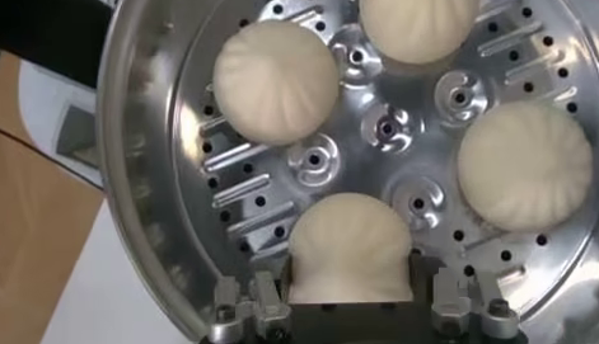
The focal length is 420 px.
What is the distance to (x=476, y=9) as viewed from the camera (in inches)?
9.09

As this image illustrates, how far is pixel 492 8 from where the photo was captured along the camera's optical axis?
25.3 cm

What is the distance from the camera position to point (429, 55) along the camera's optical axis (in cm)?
23.6

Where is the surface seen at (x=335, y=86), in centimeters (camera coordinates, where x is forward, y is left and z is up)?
(25.1, -2.2, 5.1)

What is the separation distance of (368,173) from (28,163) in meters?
1.389

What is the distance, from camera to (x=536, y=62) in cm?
24.5

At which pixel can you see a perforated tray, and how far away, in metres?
(388,127), 0.262 metres

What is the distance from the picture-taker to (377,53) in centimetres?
26.8

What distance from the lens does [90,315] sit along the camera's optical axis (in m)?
0.440

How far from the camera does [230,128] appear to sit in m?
0.281

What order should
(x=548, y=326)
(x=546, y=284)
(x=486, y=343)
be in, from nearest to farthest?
(x=486, y=343), (x=548, y=326), (x=546, y=284)

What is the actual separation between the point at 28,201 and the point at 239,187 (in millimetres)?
1317

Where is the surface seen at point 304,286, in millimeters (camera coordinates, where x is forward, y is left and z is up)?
(229, -3, -62)

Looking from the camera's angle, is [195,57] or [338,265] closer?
[338,265]

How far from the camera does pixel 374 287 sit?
0.736 feet

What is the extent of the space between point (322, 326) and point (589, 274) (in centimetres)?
16.0

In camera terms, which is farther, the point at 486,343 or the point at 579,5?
the point at 579,5

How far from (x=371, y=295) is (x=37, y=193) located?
138.6cm
